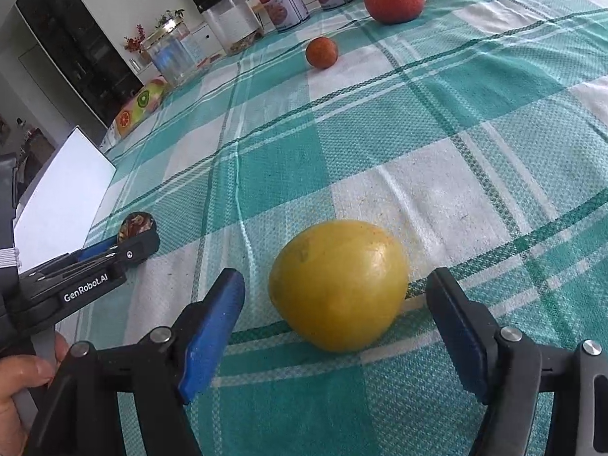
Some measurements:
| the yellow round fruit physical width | 4.9 cm. |
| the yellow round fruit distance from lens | 9.7 cm. |
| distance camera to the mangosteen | 21.1 cm. |
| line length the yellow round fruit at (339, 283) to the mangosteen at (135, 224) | 19.9 cm. |
